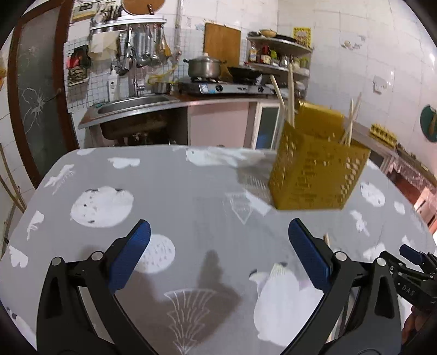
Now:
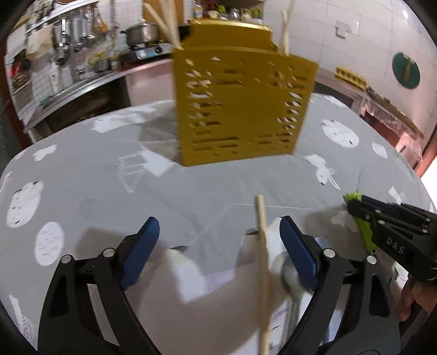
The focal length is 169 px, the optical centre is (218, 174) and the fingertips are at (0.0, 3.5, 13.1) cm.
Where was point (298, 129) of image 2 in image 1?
[348, 194]
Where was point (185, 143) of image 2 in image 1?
[286, 195]
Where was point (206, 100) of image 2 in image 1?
[309, 170]
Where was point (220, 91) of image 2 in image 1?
[318, 166]
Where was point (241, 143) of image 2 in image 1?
[316, 199]
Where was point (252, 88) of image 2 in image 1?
[334, 166]
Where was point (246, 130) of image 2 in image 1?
[321, 191]
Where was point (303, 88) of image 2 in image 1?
[358, 168]
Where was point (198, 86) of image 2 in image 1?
[309, 162]
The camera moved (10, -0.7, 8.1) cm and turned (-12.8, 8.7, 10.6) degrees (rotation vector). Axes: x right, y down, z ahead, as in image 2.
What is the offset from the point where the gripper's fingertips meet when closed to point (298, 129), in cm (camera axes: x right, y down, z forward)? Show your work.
Same point in image 1: (348, 194)
Lens distortion: too large to triangulate
Estimated depth ≈ 19.3 cm
Right of the camera ≈ 10.2 cm
Down from the camera ≈ -5.6 cm
From the fingertips = (right, down, depth) - fingertips = (10.2, -5.6, 19.3) - (0.0, 3.5, 13.1) = (10.2, -9.1, 6.2) cm
Between the fingers? no
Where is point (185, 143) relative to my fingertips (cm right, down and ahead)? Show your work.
Same point in image 1: (286, 195)
Lens distortion: too large to triangulate
Estimated depth ≈ 17.4 cm
Right of the camera = (x - centre x) × depth / focal length = (185 - 218) × 17.4 / 169 = -3.4 cm
Down from the camera = (y - centre y) × depth / focal length = (143 - 174) × 17.4 / 169 = -3.2 cm
From the fingertips = (right, down, depth) - fingertips = (-3.4, -3.2, 17.4) - (0.0, 3.5, 13.1) = (-3.4, -6.7, 4.3) cm
Between the fingers? no
